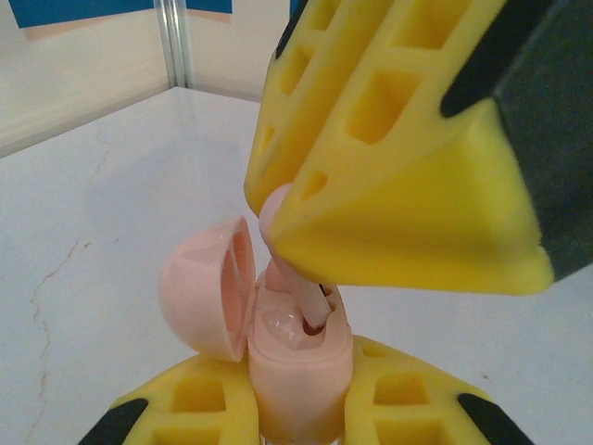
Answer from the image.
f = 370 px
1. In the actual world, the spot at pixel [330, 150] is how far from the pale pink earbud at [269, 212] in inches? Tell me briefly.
About 0.7 inches.
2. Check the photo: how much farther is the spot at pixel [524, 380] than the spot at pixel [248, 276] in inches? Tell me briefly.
About 6.2 inches further away.
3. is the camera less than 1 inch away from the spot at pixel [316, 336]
Nope
